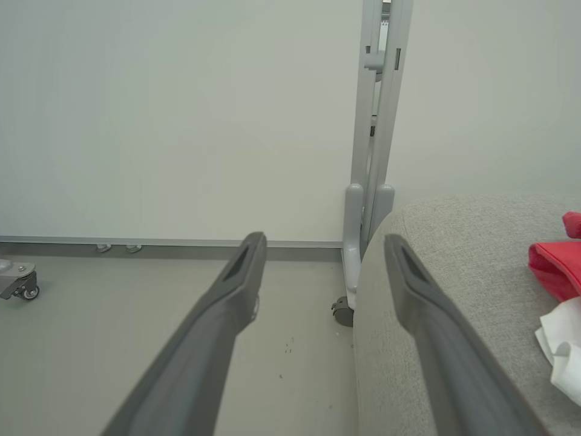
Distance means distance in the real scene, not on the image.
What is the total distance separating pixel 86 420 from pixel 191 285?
30.8 cm

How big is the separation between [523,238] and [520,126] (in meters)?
0.425

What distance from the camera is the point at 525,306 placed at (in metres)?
0.199

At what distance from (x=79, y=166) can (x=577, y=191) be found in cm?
111.1

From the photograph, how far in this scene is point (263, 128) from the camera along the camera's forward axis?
0.603 metres

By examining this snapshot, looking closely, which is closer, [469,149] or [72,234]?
[469,149]

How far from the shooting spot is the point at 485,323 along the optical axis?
0.200 m

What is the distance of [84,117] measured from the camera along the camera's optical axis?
621 mm

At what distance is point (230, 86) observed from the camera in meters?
0.568

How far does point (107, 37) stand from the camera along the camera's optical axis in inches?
21.30

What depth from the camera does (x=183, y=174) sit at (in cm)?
67.1

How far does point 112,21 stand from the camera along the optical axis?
52.7cm

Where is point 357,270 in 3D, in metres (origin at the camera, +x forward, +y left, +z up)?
(0.639, -0.148, -0.116)

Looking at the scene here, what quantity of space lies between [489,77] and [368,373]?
550 millimetres

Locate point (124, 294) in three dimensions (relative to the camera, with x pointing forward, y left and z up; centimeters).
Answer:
(71.3, 38.4, -17.9)

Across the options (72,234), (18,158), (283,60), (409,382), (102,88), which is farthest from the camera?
(72,234)

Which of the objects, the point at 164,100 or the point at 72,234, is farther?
the point at 72,234

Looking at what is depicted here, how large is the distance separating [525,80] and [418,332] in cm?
65.1

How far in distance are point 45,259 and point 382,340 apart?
943 millimetres

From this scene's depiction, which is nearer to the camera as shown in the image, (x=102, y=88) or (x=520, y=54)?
(x=520, y=54)

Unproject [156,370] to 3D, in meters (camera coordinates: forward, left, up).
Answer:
(0.063, 0.028, -0.032)

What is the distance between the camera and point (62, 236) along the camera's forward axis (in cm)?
78.8

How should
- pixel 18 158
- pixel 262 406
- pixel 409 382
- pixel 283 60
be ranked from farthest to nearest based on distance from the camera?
pixel 18 158 > pixel 283 60 > pixel 262 406 > pixel 409 382
